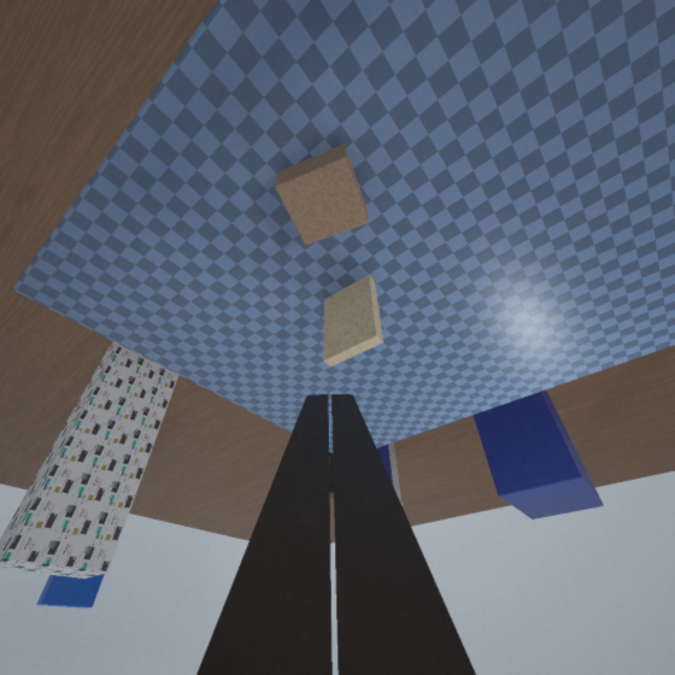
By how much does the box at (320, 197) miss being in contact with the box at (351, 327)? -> 0.089m
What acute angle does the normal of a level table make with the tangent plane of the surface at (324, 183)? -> 90°
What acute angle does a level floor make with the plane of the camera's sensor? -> 48°
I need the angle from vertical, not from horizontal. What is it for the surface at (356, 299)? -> 0°
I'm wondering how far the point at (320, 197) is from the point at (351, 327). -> 0.151m
